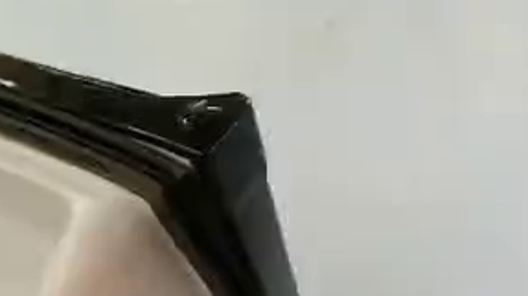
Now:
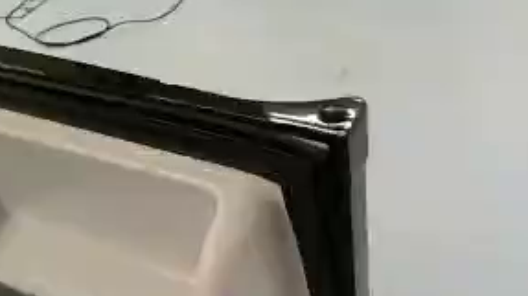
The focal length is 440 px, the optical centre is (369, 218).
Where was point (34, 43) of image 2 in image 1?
out of view
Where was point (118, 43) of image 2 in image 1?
out of view
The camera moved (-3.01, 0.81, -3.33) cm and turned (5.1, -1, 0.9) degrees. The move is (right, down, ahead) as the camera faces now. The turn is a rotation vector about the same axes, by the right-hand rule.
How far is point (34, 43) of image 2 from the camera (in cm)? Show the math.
In image 1: out of view, so can't triangulate
Depth ≈ 196.7 cm
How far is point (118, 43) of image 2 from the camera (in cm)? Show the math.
In image 1: out of view, so can't triangulate
Depth ≈ 194.9 cm
